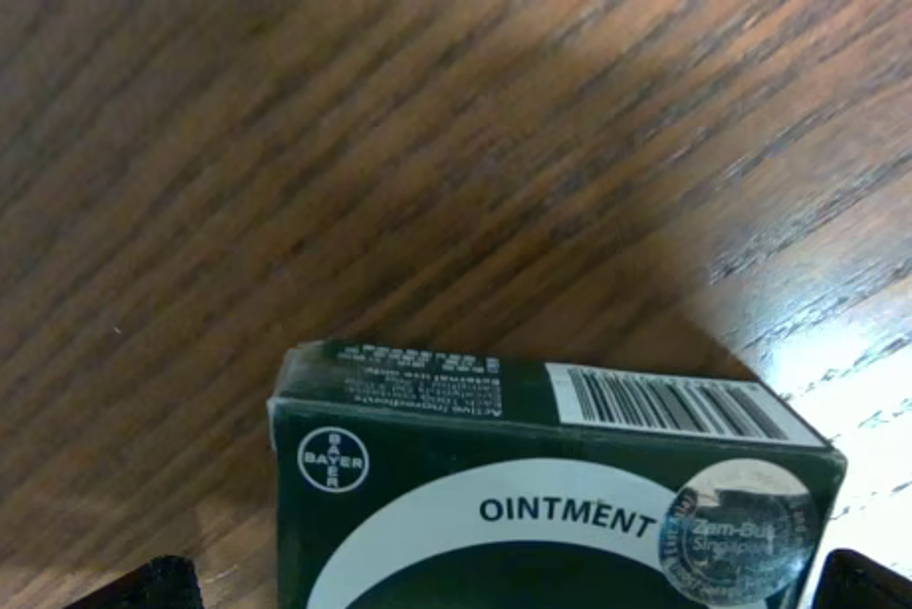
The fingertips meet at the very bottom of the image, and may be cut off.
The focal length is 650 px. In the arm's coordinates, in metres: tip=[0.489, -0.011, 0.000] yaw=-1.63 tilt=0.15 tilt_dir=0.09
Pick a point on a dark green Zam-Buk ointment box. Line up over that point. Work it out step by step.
Dark green Zam-Buk ointment box: pixel (552, 518)
Going straight down, the gripper lands at: (487, 587)
Gap right in the image ≈ 0.008 m
Gap up in the image ≈ 0.023 m
Image right, in the arm's axes = (cos(yaw), sin(yaw)) = (cos(-1.63), sin(-1.63)) = (-0.059, -0.998)
Image up, in the arm's axes = (-sin(yaw), cos(yaw)) = (0.998, -0.059)
Move = gap right · image right + gap up · image up = 0.008 · (-0.059, -0.998) + 0.023 · (0.998, -0.059) = (0.022, -0.009) m
New position = tip + move = (0.489, -0.011) + (0.022, -0.009) = (0.511, -0.020) m
Distance to move = √(0.022² + (-0.009)²) = 0.024 m
Lined up before the move (within 0.02 m)? 0.024 ≥ 0.02, so no
